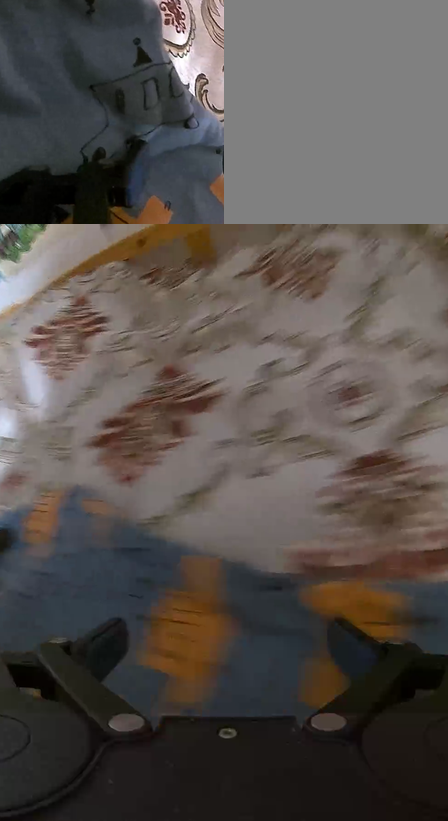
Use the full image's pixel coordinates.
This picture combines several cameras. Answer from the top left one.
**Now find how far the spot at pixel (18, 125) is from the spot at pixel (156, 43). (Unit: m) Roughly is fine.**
0.08 metres

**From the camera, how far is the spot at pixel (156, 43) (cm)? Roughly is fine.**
15 centimetres

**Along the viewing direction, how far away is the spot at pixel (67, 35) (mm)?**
131 millimetres

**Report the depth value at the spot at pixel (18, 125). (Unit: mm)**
121 millimetres

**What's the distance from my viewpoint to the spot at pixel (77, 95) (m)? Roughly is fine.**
0.14 metres

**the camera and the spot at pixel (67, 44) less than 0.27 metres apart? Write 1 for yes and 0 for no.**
1

